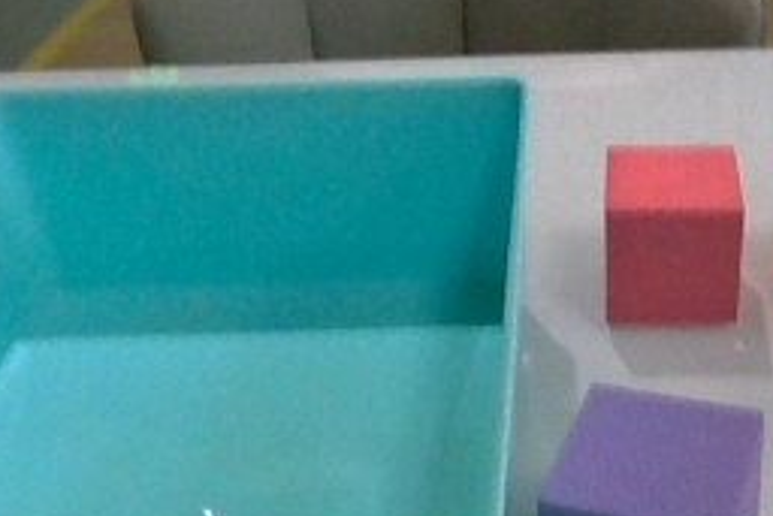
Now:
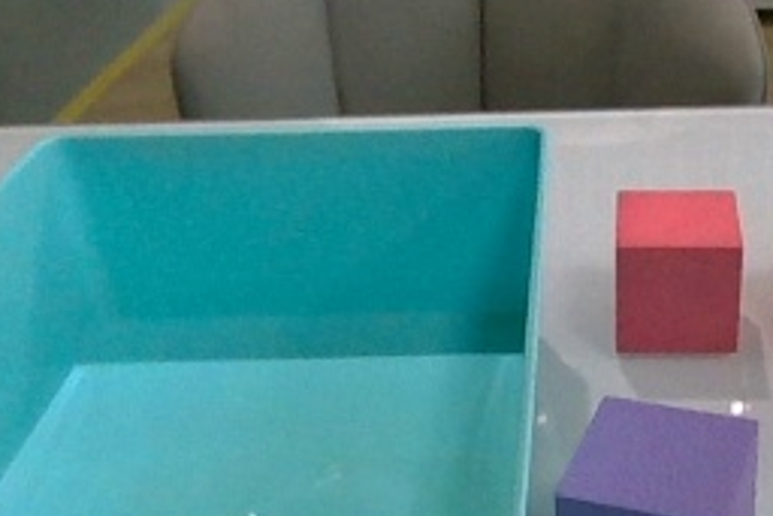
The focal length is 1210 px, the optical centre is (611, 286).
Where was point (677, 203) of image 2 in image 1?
[672, 161]
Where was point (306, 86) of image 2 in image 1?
[277, 26]
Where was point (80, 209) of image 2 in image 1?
[18, 171]
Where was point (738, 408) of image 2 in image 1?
[740, 396]
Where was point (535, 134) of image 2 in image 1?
[516, 85]
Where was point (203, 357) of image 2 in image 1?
[159, 331]
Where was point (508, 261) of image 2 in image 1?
[489, 224]
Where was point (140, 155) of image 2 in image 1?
[82, 112]
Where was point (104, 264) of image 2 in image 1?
[48, 230]
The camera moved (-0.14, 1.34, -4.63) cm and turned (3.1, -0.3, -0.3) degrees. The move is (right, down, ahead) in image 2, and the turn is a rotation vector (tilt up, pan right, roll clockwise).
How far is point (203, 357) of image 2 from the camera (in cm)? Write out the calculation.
Same point in image 1: (159, 331)
Lens distortion: small
Without the rotation = (159, 331) rotated by (-3.1, 0.3, 0.3) degrees = (164, 394)
Shift in x = 164 - 203 = -39 px
Pixels from centre = 164 - 611 = -447 px
Depth = (focal length * move right - pixels from centre * move ahead) / shift = (1210 * (-0.14) - (-447) * (-4.63)) / (-39) = (-169.4 - 2069.61) / (-39) = -2239.01 / (-39) = 57.4 cm
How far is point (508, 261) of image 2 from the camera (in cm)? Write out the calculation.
Same point in image 1: (489, 224)
Lens distortion: small
Without the rotation = (489, 224) rotated by (-3.1, 0.3, 0.3) degrees = (496, 289)
Shift in y = 289 - 261 = 28 px
Pixels from centre = 289 - 286 = 3 px
Depth = (focal length * move down - pixels from centre * move ahead) / shift = (1210 * 1.34 - 3 * (-4.63)) / 28 = (1621.4 - (-13.89)) / 28 = 1635.29 / 28 = 58.4 cm
